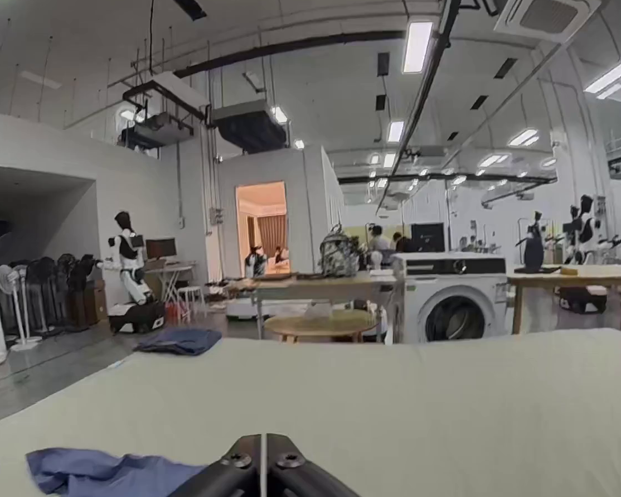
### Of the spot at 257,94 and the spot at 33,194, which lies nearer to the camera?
The spot at 33,194.

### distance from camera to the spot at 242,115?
17.6 ft.

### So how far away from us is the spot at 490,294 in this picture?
5.1 ft.

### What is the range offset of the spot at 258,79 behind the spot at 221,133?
5.5 ft.

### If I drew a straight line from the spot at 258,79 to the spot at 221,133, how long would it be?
8.9 ft.

